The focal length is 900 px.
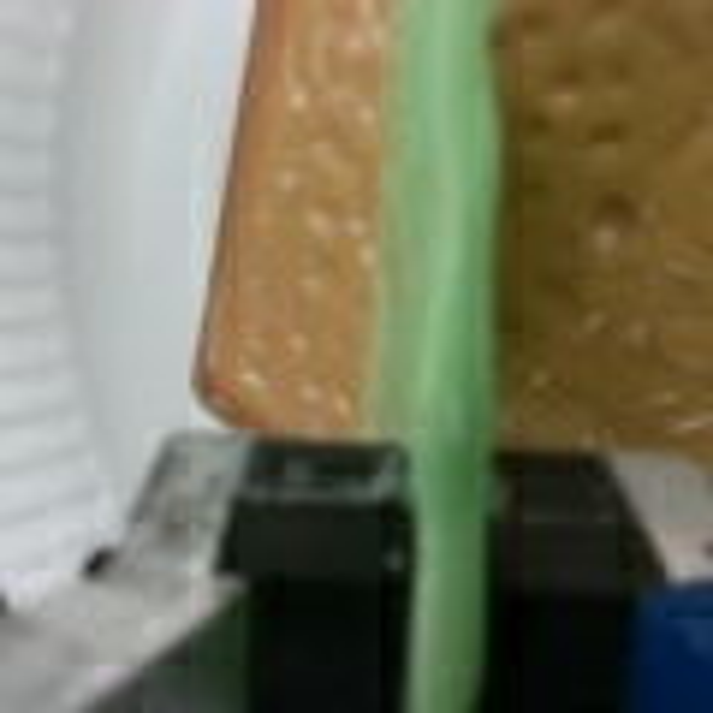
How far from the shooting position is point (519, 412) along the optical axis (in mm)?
103

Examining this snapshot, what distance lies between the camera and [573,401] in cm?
10.1

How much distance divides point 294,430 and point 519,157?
0.158 ft

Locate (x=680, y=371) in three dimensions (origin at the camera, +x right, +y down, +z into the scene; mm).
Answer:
(31, -1, 96)

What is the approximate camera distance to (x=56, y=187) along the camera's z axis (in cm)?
14.6

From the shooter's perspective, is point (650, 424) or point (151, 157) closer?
point (650, 424)

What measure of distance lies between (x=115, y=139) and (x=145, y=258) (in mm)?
19

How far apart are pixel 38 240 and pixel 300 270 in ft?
0.192

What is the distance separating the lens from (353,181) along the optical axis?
0.107 m

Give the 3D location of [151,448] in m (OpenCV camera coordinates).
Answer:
(-0.040, 0.011, 0.156)

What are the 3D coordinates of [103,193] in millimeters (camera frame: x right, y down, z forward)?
(-45, -31, 146)

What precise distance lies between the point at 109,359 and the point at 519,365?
0.082m

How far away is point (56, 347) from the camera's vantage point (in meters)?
0.155

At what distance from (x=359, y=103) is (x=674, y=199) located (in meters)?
0.037

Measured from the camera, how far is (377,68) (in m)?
0.102

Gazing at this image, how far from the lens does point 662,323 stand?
9.5cm

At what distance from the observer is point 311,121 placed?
0.355ft

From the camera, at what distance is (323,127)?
0.353 ft

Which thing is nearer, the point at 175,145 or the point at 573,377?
the point at 573,377

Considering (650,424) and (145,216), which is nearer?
(650,424)
